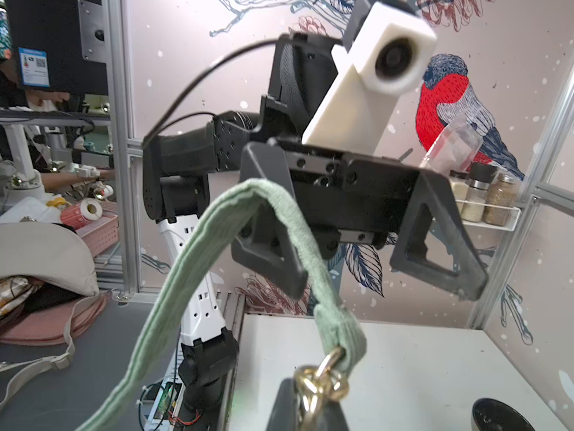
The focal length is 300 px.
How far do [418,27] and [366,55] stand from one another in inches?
1.06

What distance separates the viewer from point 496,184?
2.254ft

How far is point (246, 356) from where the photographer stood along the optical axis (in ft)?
2.22

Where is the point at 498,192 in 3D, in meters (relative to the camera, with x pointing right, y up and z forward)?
(0.503, 0.050, 0.684)

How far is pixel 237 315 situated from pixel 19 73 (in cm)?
67.3

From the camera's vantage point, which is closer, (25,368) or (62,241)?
(25,368)

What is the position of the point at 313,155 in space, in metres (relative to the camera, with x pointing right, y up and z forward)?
(0.018, 0.035, 0.190)

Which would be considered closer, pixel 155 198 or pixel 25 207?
pixel 155 198

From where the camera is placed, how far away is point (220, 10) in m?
0.63

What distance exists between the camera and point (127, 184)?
28.73 inches

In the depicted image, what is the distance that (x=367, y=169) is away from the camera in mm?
189

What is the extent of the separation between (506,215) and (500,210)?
0.02 metres

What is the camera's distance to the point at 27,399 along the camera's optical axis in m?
0.53

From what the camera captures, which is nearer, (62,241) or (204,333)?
(204,333)

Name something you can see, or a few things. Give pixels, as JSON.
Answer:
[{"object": "gold ring", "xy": [321, 379]}]

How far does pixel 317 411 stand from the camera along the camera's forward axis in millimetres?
77

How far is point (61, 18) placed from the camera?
674mm

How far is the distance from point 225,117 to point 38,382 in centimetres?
59.1
